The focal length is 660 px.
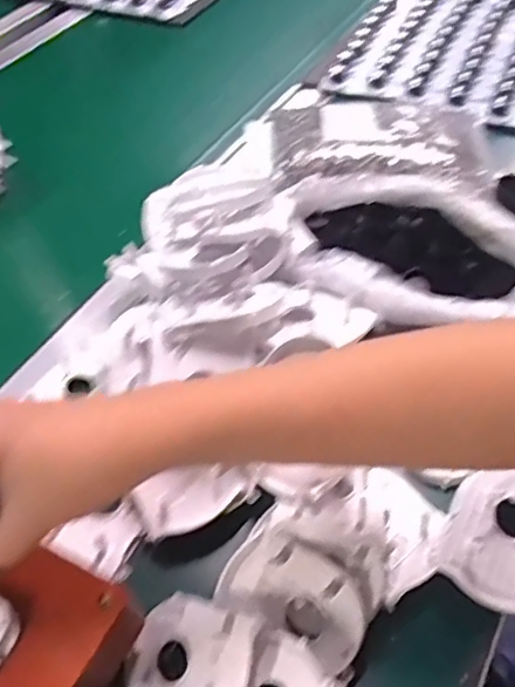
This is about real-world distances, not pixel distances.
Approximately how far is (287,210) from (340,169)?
0.454ft

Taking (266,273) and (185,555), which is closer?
(185,555)

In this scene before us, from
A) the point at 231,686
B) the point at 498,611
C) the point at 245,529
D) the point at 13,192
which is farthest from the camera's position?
the point at 13,192

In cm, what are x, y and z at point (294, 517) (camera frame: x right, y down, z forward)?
(2.1, 9.9, 37.6)

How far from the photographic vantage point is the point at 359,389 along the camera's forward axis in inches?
11.82

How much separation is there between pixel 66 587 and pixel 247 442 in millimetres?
130

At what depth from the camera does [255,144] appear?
0.680 metres

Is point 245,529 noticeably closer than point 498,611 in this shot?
No

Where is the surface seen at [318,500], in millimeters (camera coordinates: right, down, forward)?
(36, 91, 387)

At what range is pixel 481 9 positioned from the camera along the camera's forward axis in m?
0.824

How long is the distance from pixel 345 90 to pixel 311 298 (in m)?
0.399

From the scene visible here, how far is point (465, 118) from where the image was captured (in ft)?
2.275

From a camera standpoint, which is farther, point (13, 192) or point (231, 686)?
point (13, 192)

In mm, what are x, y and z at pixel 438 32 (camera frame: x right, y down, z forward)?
(221, -380, 791)

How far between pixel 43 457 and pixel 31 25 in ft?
2.752

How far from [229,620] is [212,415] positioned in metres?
0.129

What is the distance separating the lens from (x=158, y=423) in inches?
11.73

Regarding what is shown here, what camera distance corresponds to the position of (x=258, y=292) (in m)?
0.445

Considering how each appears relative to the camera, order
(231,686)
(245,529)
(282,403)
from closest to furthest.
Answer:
(282,403) → (231,686) → (245,529)

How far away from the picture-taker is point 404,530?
41.0cm

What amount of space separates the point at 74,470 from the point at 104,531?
13.9 centimetres

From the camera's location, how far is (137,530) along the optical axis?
42.0 cm

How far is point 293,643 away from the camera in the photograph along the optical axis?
350 mm
